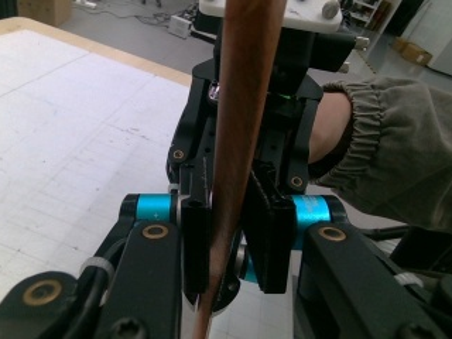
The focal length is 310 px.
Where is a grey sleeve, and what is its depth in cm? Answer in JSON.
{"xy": [411, 174], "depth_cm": 23.3}
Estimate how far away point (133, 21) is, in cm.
295.6
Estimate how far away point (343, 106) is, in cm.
23.2
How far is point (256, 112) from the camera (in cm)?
6.4
